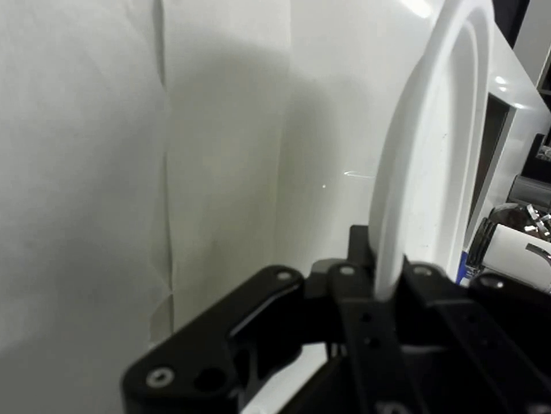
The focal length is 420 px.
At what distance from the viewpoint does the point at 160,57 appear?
157mm

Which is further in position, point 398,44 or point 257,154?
point 398,44

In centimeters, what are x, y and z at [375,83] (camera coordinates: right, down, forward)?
(7.6, -9.4, 31.9)

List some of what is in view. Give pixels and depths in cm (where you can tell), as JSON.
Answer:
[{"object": "plate", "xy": [432, 150]}, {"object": "counter", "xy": [346, 138], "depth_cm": 31.0}]

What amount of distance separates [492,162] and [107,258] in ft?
3.36

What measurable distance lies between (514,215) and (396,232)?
4.880 ft

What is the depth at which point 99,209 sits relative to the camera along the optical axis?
15.1 centimetres

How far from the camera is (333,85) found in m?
0.27

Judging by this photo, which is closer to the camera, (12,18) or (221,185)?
(12,18)

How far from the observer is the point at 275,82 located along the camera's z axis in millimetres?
217

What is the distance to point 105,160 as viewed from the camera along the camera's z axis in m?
0.15

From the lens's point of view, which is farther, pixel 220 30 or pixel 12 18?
pixel 220 30

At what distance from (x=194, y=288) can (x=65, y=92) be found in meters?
0.12

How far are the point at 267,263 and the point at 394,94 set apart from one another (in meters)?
0.19

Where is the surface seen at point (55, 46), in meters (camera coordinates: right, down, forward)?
(-0.062, -0.045, 0.122)

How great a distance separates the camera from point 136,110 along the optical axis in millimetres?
152

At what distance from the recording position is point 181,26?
0.521 ft

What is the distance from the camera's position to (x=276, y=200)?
0.848 feet
